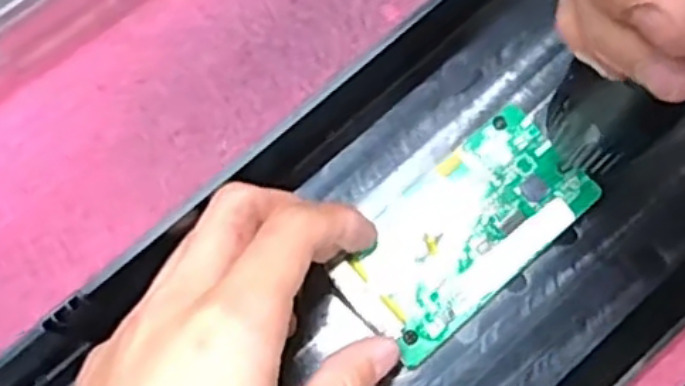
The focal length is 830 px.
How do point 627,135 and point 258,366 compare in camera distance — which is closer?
point 258,366

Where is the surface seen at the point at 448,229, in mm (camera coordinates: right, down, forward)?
(39, 13, 300)

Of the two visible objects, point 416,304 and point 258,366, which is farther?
point 416,304

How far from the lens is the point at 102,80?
330mm

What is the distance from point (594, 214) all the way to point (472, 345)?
66mm

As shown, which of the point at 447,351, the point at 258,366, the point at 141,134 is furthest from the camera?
the point at 141,134

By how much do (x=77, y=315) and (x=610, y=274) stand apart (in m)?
0.183

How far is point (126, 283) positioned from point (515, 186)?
14.0cm

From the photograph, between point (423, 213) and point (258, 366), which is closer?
point (258, 366)

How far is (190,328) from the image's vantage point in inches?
8.88

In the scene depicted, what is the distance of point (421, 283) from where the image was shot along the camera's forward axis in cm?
29.4

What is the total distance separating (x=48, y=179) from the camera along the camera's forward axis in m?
0.319

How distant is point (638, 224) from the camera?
29.9 cm

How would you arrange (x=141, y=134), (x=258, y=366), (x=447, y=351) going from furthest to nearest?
(x=141, y=134) → (x=447, y=351) → (x=258, y=366)

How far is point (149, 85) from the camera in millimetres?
330

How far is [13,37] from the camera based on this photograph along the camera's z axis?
0.327 metres

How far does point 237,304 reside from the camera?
0.227 meters

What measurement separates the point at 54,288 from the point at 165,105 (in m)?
0.081

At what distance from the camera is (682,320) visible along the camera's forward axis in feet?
0.955

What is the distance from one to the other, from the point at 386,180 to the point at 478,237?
0.135ft

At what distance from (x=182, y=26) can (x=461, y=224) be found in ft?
0.457

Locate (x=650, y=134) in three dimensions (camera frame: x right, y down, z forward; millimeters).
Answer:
(111, -21, 296)

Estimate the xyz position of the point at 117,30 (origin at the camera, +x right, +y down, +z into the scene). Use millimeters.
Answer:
(-91, -66, 336)
